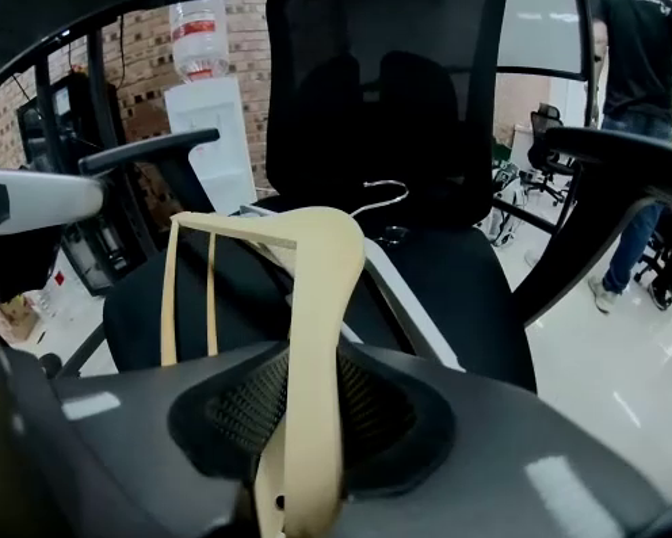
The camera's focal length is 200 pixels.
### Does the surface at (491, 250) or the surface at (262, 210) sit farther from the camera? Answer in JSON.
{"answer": "surface at (262, 210)"}

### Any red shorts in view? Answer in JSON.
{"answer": false}

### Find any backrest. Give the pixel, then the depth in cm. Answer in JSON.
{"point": [382, 80], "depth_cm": 26.3}

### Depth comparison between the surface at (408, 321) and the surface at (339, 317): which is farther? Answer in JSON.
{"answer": "surface at (408, 321)"}

